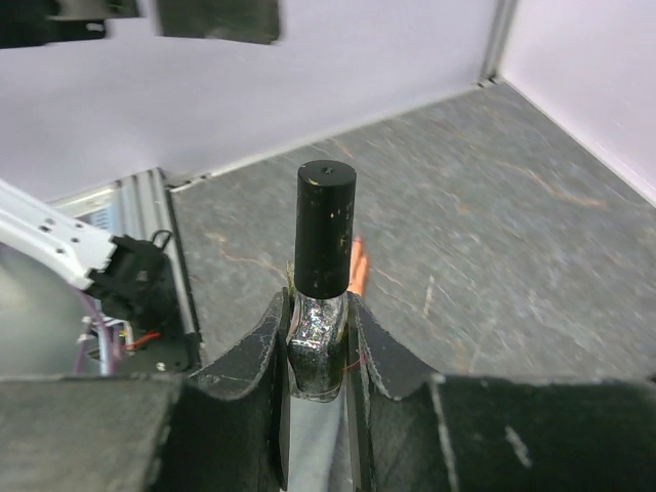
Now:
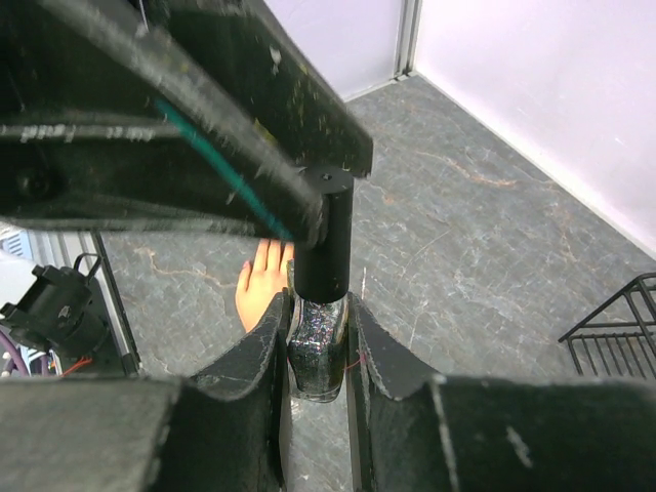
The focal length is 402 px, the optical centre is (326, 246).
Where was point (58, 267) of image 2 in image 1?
[137, 239]
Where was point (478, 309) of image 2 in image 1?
[551, 334]
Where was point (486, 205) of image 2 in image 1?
[569, 224]
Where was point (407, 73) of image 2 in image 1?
[493, 79]
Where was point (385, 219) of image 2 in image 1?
[457, 229]
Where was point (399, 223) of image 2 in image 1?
[471, 235]
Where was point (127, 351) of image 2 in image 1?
[191, 330]
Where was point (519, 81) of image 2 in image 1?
[622, 93]
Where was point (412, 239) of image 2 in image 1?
[485, 252]
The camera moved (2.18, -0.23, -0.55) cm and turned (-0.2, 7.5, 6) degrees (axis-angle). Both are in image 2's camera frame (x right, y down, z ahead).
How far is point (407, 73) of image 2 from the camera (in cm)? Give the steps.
In image 1: (493, 79)
Lens distortion: small
With the camera's turn undone = (493, 79) rotated by (0.2, -7.5, -6) degrees = (417, 71)
Shift in x = 417 - 407 = 10 px
Pixels from centre = 417 - 326 = 91 px
Depth = (focal length · move right - pixels from centre · move ahead) / shift = (402 · 2.18 - 91 · (-0.55)) / 10 = (876.36 - (-50.05)) / 10 = 926.41 / 10 = 92.6 cm
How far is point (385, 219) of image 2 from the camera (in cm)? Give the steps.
In image 1: (457, 229)
Lens distortion: small
With the camera's turn undone = (457, 229) rotated by (0.2, -7.5, -6) degrees = (399, 218)
Shift in x = 399 - 385 = 14 px
Pixels from centre = 399 - 326 = 73 px
Depth = (focal length · move right - pixels from centre · move ahead) / shift = (402 · 2.18 - 73 · (-0.55)) / 14 = (876.36 - (-40.15)) / 14 = 916.51 / 14 = 65.5 cm
